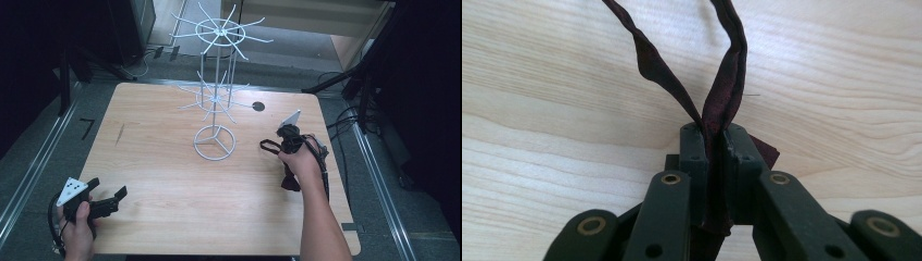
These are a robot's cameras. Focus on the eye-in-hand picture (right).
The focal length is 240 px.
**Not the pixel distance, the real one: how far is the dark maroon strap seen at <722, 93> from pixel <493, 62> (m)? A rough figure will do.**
About 0.12 metres, straight-line.

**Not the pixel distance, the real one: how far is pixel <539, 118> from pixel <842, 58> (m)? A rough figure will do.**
About 0.18 metres, straight-line.

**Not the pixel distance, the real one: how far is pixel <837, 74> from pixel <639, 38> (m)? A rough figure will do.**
About 0.11 metres, straight-line.

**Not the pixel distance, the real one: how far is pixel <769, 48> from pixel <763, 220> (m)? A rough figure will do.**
About 0.10 metres, straight-line.

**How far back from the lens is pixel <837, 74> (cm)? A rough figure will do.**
The depth is 14 centimetres.

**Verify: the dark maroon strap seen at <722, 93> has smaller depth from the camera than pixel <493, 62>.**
yes

